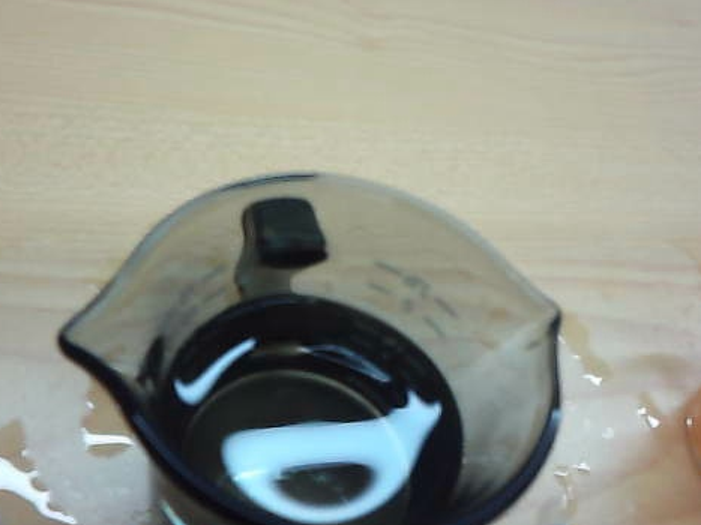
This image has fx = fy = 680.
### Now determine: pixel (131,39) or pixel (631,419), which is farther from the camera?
pixel (131,39)

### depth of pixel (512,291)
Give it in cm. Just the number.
18.5

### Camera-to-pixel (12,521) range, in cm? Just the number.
12.1

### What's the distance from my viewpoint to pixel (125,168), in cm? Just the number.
18.7

